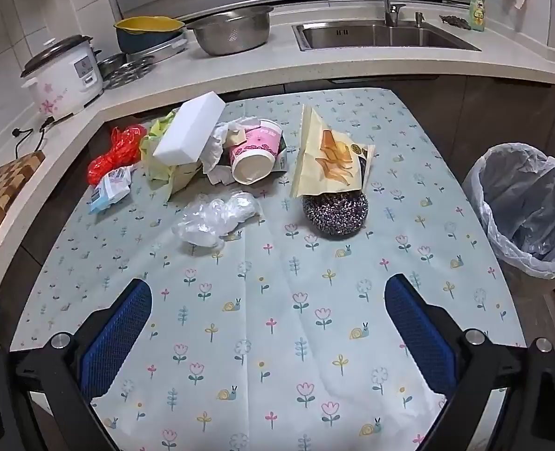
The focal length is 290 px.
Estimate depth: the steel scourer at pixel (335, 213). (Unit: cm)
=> approximately 32 centimetres
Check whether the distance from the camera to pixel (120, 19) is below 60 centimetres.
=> no
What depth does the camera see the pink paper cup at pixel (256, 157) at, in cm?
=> approximately 35 centimetres
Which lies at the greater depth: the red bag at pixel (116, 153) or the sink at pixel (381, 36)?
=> the sink
